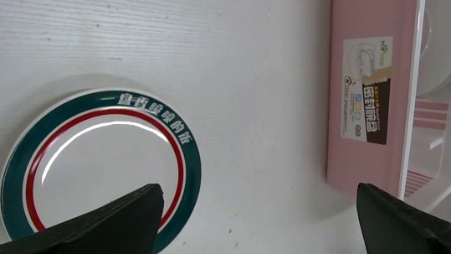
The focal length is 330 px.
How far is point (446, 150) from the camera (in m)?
0.68
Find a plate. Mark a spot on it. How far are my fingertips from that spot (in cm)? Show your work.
Where the fingertips would meet: pixel (257, 190), depth ≈ 14.9 cm
Plate: pixel (103, 143), depth ≈ 29.5 cm
Forward = object depth - fingertip depth = 29.5 - 14.9 = 14.6 cm
Right of the fingertips ≈ -14.5 cm
Down from the fingertips ≈ -2.6 cm
Total distance = √(forward² + right² + down²) = √(14.6² + (-14.5)² + (-2.6)²) = 20.7 cm
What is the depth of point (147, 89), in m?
0.32
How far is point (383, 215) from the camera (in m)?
0.11
